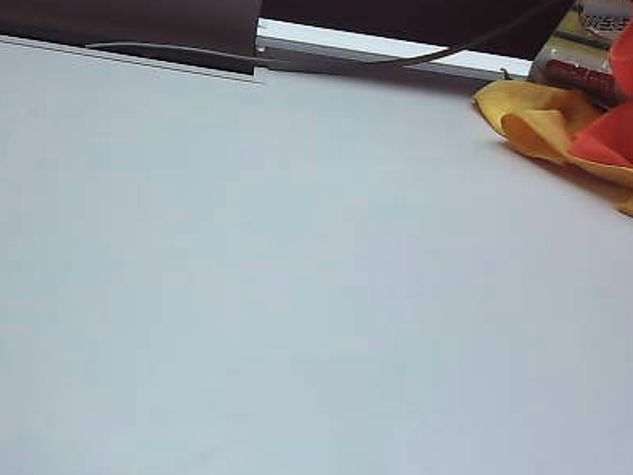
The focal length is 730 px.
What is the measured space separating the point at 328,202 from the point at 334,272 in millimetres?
87

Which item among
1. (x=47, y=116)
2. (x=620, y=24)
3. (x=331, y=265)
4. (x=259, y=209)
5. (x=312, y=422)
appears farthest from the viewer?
(x=620, y=24)

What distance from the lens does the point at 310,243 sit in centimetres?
44.3

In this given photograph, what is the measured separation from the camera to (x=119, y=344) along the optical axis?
32.6 centimetres

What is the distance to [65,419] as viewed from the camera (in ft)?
0.918

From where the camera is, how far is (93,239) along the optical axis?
39.7 centimetres

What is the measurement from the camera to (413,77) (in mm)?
788

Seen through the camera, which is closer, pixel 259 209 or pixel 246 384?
pixel 246 384

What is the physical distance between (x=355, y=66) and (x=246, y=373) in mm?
522

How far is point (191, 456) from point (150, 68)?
0.462 m

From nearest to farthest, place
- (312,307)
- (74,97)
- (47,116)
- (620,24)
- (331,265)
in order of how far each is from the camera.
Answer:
(312,307), (331,265), (47,116), (74,97), (620,24)

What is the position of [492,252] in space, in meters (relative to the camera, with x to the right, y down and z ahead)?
(0.111, 0.010, 0.479)

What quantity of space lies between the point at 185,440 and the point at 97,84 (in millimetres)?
399

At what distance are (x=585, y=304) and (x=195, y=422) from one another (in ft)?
0.850

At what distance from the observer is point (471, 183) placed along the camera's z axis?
0.571m

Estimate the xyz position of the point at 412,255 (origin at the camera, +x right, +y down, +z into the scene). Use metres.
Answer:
(0.058, 0.012, 0.454)

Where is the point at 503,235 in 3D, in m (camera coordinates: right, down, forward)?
(0.124, -0.001, 0.504)

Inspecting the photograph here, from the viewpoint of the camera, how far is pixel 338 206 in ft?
1.620

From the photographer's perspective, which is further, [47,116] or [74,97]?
[74,97]

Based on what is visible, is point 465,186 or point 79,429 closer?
point 79,429

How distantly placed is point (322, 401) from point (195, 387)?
57 millimetres

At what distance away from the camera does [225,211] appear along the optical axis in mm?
458

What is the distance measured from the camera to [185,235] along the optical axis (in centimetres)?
42.3
